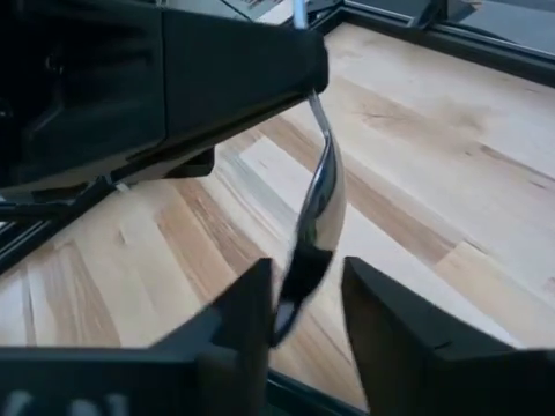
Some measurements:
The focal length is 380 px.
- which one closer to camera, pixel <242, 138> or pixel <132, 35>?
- Pixel <132, 35> is nearer the lens.
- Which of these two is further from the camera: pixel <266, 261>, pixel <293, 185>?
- Pixel <293, 185> is further.
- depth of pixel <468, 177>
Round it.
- Roughly 0.35 meters.
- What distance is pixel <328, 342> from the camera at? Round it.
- I'd estimate 0.31 meters.
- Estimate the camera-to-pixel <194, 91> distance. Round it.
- It's 0.09 meters away.
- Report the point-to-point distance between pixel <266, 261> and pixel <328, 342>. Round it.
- Roughly 0.23 meters in a straight line.
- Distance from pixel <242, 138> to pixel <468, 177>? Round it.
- ~0.29 meters
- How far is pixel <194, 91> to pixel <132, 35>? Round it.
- It's about 0.02 meters.
